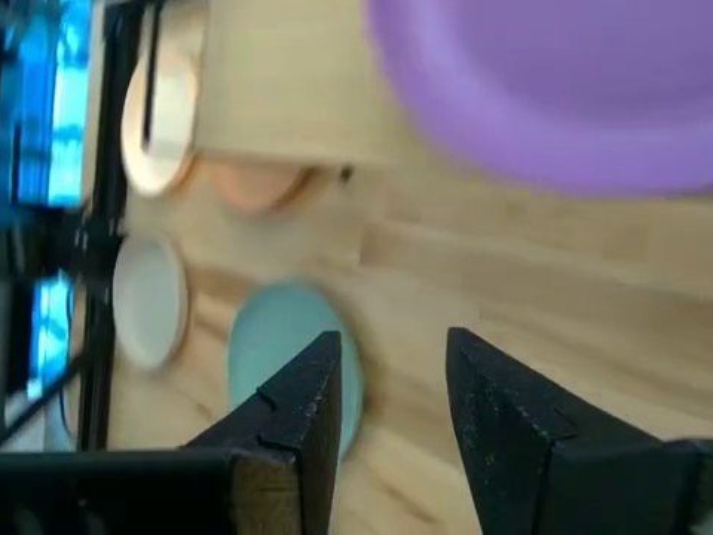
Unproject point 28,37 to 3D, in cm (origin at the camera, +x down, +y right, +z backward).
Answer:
(-138.3, -197.6, -283.7)

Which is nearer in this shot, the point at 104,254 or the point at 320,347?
the point at 320,347

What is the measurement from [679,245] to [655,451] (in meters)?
0.279

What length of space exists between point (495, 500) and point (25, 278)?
2.382ft

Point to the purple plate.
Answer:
[608, 89]

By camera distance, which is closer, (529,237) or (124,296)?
(529,237)

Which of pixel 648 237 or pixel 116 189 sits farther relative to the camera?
pixel 116 189

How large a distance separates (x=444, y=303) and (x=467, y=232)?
2.26 inches

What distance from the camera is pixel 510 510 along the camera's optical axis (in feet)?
0.240

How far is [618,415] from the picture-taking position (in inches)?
11.67

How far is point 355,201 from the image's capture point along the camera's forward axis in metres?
0.430

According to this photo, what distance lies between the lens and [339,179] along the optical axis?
443 mm

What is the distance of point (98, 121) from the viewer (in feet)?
2.420

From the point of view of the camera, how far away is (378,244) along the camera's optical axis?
41.4 centimetres

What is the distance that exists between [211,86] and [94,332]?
0.568m

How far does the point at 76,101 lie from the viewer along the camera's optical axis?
3.083 metres

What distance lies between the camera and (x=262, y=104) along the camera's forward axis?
11.14 inches

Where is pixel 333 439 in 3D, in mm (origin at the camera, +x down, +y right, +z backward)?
(32, -4, -90)
